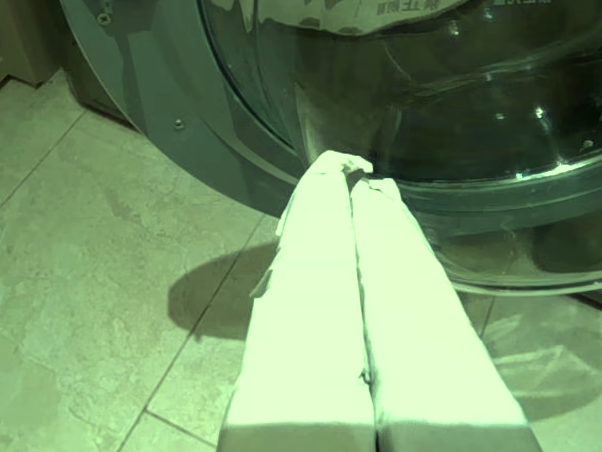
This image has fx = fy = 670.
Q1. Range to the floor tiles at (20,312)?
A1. 86 centimetres

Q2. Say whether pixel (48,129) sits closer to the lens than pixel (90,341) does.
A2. No

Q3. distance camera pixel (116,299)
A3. 87 centimetres

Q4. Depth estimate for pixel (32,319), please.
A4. 85 centimetres

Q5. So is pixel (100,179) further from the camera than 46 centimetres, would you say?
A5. Yes

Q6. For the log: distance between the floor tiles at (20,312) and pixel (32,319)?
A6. 2 centimetres

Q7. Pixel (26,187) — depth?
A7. 96 centimetres

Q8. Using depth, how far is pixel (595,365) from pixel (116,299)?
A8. 63 centimetres

